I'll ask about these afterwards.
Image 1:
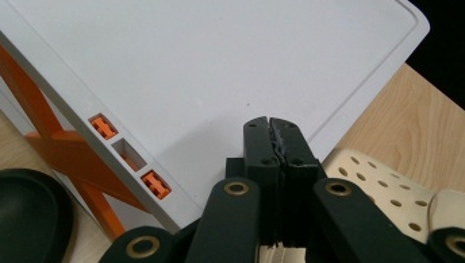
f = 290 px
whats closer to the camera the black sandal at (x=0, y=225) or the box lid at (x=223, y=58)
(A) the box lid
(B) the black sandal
(A) the box lid
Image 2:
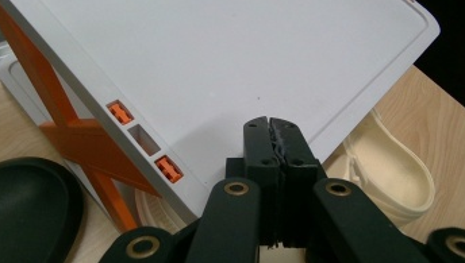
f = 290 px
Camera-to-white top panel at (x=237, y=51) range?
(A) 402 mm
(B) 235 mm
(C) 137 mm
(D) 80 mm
(C) 137 mm
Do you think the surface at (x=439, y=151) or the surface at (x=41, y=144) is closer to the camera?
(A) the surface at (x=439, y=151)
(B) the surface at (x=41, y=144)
(B) the surface at (x=41, y=144)
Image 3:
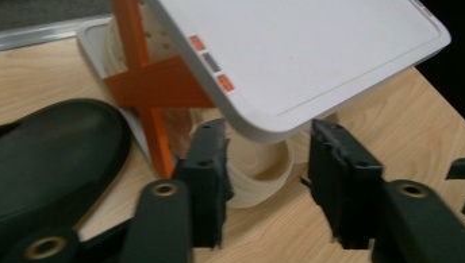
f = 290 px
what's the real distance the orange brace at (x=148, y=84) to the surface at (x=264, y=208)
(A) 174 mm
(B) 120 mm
(A) 174 mm
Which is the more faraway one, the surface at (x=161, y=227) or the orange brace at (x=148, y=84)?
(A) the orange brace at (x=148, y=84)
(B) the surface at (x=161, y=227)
(A) the orange brace at (x=148, y=84)
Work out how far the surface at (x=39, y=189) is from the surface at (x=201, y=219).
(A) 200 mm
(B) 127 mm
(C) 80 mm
(A) 200 mm
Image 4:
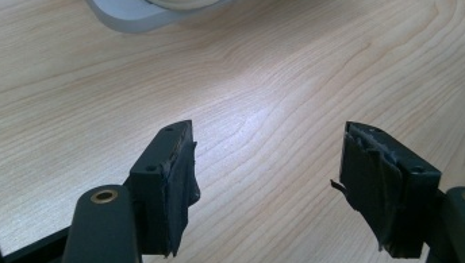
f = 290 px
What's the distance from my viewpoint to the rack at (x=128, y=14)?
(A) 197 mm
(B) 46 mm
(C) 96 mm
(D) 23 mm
(A) 197 mm
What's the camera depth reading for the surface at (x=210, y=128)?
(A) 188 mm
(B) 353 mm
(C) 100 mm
(A) 188 mm
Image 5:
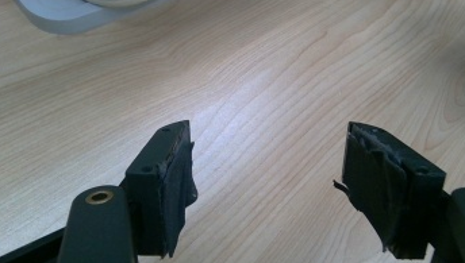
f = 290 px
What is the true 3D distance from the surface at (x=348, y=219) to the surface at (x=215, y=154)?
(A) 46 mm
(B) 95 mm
(B) 95 mm
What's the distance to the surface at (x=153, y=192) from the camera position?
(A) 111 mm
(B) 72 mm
(B) 72 mm
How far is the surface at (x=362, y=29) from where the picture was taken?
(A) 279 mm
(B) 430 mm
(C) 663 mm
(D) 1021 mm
(A) 279 mm
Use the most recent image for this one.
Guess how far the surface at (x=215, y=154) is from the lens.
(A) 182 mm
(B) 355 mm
(A) 182 mm
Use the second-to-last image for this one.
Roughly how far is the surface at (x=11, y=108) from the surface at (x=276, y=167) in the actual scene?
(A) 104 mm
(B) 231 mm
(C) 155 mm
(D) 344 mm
(C) 155 mm
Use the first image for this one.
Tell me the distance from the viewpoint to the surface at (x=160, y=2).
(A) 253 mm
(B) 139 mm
(B) 139 mm
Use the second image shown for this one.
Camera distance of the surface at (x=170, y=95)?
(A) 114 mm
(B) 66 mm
(A) 114 mm
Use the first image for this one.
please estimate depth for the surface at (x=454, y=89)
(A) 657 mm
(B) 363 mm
(A) 657 mm
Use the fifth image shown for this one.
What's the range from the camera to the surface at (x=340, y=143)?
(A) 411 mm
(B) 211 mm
(B) 211 mm
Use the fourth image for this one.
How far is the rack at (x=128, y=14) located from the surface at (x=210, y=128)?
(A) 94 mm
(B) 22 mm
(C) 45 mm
(A) 94 mm
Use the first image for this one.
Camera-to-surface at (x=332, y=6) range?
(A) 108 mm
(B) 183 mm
(B) 183 mm
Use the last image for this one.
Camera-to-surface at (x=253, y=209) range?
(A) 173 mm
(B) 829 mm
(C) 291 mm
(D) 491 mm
(A) 173 mm
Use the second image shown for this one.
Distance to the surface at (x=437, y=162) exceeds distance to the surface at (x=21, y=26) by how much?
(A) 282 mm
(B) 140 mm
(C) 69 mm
(A) 282 mm
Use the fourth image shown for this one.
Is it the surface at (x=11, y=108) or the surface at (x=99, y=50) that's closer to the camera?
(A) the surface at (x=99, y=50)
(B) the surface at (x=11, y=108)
(B) the surface at (x=11, y=108)
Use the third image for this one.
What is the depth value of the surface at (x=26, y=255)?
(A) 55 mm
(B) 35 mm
(A) 55 mm
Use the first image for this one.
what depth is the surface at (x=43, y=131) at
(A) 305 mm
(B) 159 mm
(B) 159 mm
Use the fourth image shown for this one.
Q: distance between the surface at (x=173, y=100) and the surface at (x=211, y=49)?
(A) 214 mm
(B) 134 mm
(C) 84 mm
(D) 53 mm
(D) 53 mm
